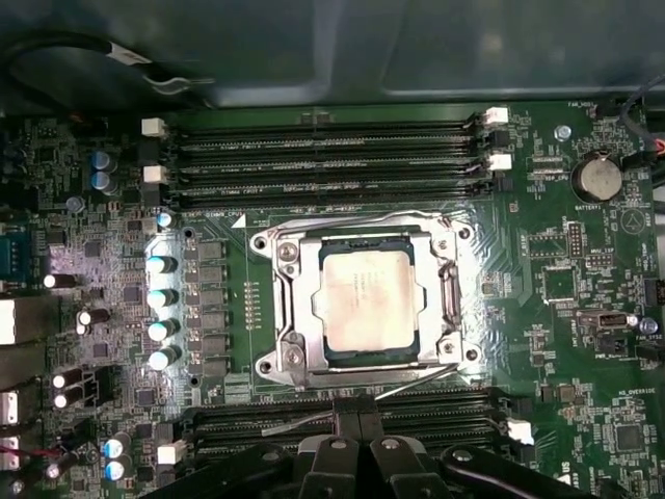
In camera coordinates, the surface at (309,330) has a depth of 18.0cm.
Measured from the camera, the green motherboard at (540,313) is 19.3cm away.
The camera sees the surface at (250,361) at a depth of 18.5cm.
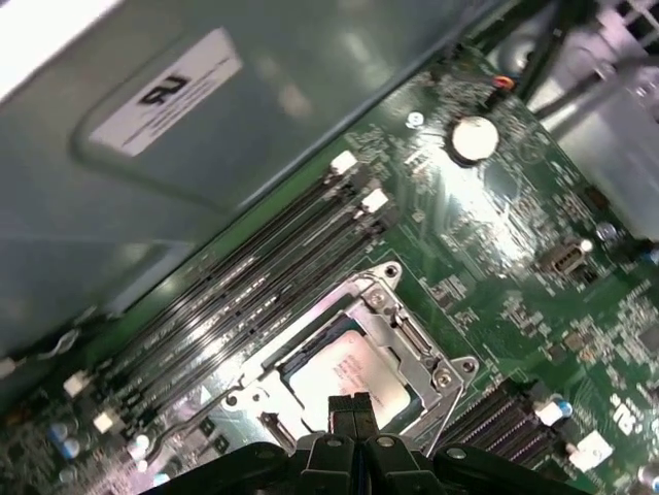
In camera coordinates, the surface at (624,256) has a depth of 18.5cm.
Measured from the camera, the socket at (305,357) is 18.3cm away.
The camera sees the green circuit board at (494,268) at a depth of 18.6cm.
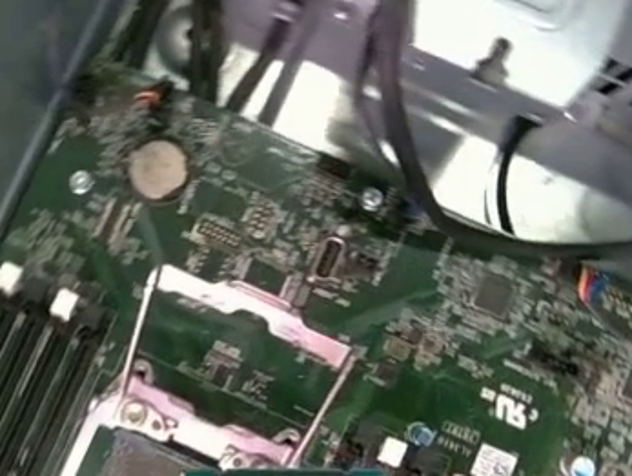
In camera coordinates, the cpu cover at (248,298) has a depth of 24.7cm.
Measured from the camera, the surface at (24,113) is 22.5cm away.
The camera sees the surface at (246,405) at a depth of 24.1cm.
